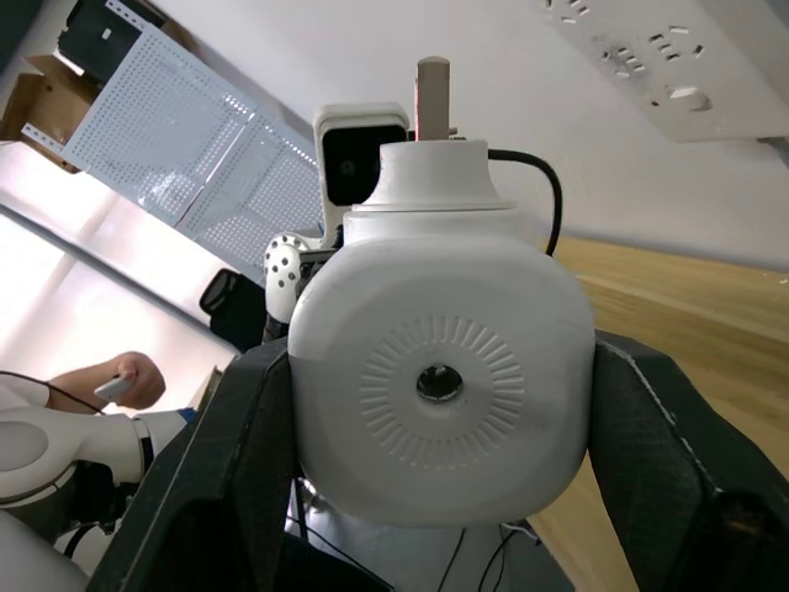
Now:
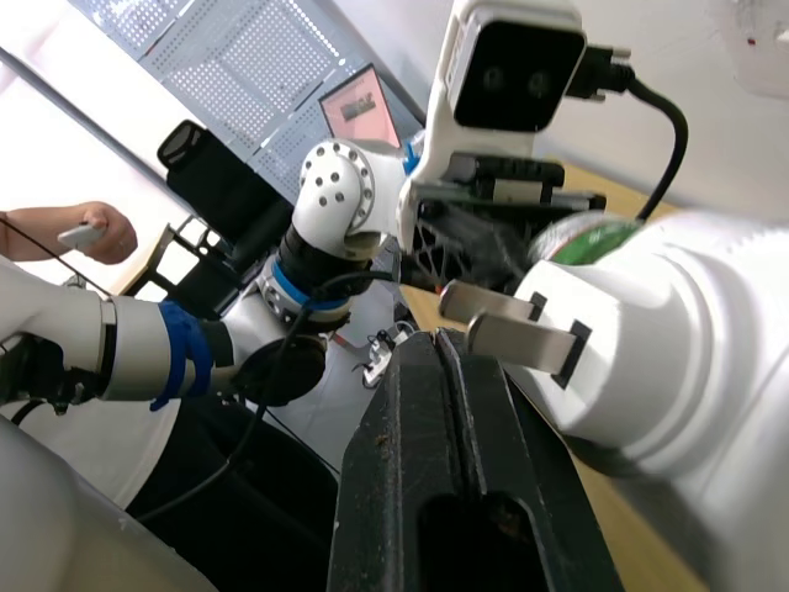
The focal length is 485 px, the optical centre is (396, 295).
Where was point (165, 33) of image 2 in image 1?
[195, 199]
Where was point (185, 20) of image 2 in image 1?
[211, 185]
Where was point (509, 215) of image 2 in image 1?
hidden
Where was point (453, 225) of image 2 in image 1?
moved
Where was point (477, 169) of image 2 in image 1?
hidden
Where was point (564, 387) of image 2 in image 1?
moved
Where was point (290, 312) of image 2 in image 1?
moved
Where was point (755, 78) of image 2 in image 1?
[671, 129]
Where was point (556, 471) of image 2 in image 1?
on the gripper
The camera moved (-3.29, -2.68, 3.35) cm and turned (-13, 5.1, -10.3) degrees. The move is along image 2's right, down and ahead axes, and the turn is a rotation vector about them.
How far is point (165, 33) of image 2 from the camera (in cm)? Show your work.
Same point in image 1: (195, 199)
Lens distortion: small
With the camera's turn undone = (195, 199) rotated by (13, -5.1, 10.3) degrees = (156, 26)
Parallax in x = 156 - 165 = -9 px, too small to triangulate
Estimated depth: about 122.8 cm
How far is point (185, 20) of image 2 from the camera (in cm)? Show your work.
Same point in image 1: (211, 185)
Lens distortion: small
With the camera's turn undone = (211, 185) rotated by (13, -5.1, 10.3) degrees = (176, 13)
Parallax in x = 176 - 185 = -9 px, too small to triangulate
Estimated depth: about 122.3 cm
